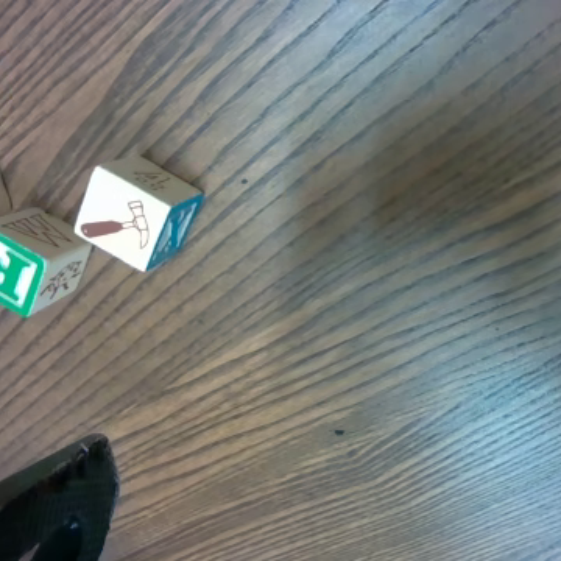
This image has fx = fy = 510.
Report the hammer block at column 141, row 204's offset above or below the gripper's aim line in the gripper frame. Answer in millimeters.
up 21 millimeters

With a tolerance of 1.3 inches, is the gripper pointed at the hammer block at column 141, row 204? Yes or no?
no

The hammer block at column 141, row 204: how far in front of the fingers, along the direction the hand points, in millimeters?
101 millimeters

